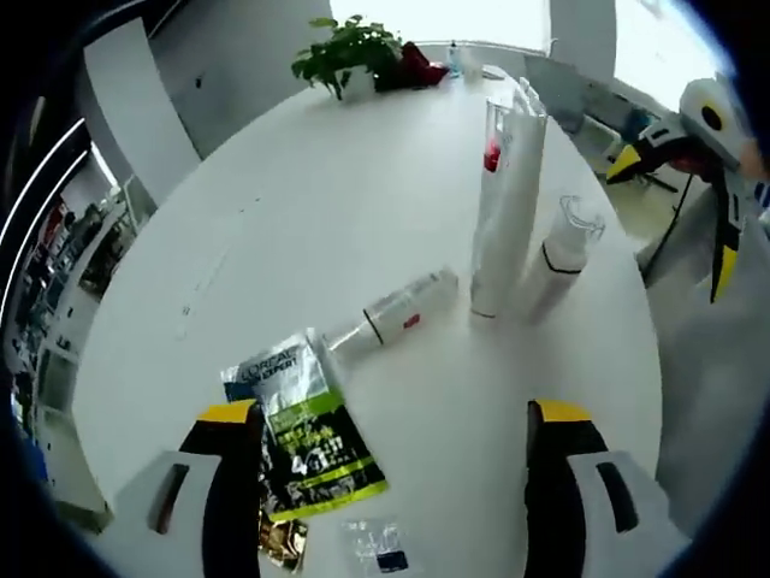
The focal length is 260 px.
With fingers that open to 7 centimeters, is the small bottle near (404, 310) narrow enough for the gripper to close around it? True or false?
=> true
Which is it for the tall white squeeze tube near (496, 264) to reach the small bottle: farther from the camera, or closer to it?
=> farther
